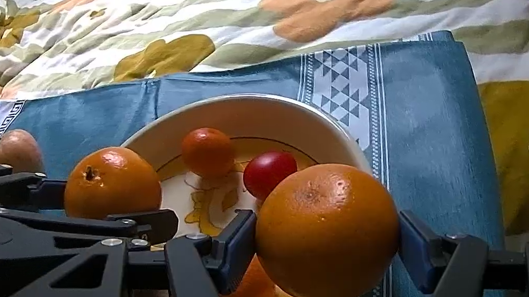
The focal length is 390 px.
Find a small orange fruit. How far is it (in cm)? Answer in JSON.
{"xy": [328, 224], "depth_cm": 11.6}
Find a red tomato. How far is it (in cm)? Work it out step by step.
Position in the image: (267, 168)
Opposite edges: (247, 188), (289, 153)
Apparent size = sqrt((289 - 247)^2 + (188 - 153)^2) = 55 px
Physical size: about 3.5 cm
Distance = focal length * physical size / apparent size = 390 * 3.5 / 55 = 24.8 cm
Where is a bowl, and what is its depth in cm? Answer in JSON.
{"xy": [261, 124], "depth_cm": 27.9}
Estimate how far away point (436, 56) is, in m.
0.315
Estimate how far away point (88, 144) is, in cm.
32.9
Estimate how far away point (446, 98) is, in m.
0.279
